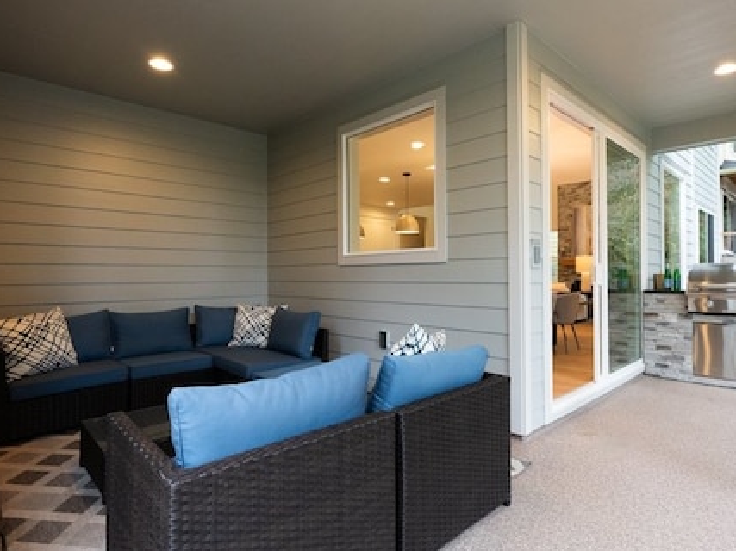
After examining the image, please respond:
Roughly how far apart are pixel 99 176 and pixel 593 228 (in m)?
4.61

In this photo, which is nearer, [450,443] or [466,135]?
[450,443]

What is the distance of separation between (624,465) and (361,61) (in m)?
3.38

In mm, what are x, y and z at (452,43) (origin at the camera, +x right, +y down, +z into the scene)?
(635, -1709, 3214)

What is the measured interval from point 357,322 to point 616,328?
255 centimetres

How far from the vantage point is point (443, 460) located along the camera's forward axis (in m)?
1.78

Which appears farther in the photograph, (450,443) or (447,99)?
(447,99)

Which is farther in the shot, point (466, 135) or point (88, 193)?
point (88, 193)

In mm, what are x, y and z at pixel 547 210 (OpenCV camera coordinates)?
(1326, -476, 3164)

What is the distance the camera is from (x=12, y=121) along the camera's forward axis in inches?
157

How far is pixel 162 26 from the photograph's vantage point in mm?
3163

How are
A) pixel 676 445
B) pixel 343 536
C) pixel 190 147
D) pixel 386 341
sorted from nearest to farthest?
pixel 343 536
pixel 676 445
pixel 386 341
pixel 190 147

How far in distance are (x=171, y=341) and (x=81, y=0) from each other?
2676 millimetres

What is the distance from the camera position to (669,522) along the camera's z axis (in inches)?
75.3

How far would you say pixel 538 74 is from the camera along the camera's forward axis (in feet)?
10.2

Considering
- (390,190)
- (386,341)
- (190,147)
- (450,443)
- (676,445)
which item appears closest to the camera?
(450,443)

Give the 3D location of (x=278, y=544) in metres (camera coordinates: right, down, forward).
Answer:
(-0.25, 0.77, 1.31)

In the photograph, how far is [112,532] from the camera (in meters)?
1.61

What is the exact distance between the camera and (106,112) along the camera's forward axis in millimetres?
4416

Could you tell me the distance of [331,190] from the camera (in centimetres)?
451

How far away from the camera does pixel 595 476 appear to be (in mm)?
2380

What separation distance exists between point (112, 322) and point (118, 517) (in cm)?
294

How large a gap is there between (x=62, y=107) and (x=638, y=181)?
5.71 m
